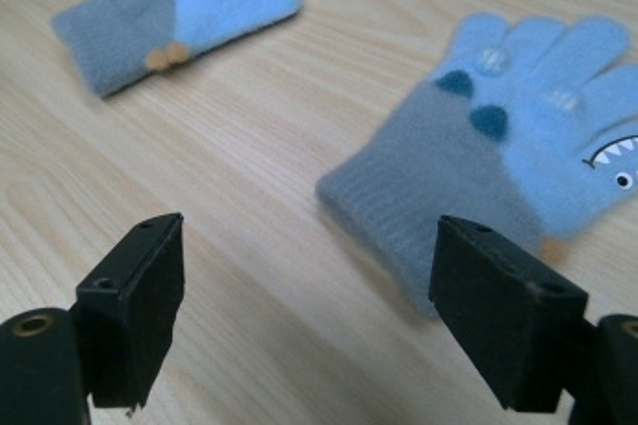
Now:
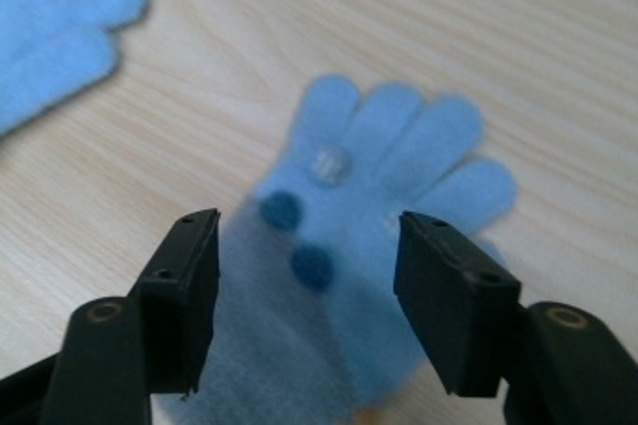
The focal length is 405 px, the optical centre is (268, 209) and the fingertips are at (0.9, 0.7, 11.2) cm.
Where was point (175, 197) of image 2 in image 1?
[347, 95]
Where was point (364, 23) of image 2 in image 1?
out of view
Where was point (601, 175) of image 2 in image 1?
out of view
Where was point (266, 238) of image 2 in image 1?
[443, 103]
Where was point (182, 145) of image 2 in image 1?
[353, 62]
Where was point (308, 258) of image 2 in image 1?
[484, 115]
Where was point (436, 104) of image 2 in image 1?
[584, 21]
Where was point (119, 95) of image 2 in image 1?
[299, 31]
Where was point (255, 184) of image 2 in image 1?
[423, 77]
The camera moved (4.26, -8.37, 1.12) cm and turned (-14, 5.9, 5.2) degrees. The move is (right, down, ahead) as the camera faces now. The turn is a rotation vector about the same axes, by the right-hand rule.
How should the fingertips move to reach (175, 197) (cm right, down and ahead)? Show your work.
In image 1: (347, 95)
Lens distortion: small
With the camera's turn undone = (347, 95) rotated by (14, -5.9, -5.2) degrees = (294, -25)
Shift in y = -25 − 197 = -222 px
Pixels from centre = -25 − 209 = -234 px
Depth = (focal length × move down − pixels from centre × move ahead) ÷ shift = (405 × (-8.37) − (-234) × 1.12) ÷ (-222) = (-3389.85 − (-262.08)) ÷ (-222) = -3127.77 ÷ (-222) = 14.1 cm
Right of the camera = (x − centre x) × depth ÷ focal length = (175 − 268) × 14.1 ÷ 405 = -3.2 cm
Down from the camera = (y − centre y) × depth ÷ focal length = (197 − 209) × 14.1 ÷ 405 = -0.4 cm
From the fingertips = (right, down, depth) − fingertips = (-3.2, -0.4, 14.1) − (0.9, 0.7, 11.2) = (-4.1, -1.1, 2.9) cm
Between the fingers? no
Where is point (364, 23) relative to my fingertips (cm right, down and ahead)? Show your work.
In image 1: out of view, so can't triangulate
Depth by eye ≈ 14.9 cm
Right of the camera = (x − centre x) × depth ÷ focal length = (364 − 268) × 14.9 ÷ 405 = 3.5 cm
Down from the camera = (y − centre y) × depth ÷ focal length = (23 − 209) × 14.9 ÷ 405 = -6.8 cm
From the fingertips = (right, down, depth) − fingertips = (3.5, -6.8, 14.9) − (0.9, 0.7, 11.2) = (2.6, -7.5, 3.7) cm
Between the fingers? no
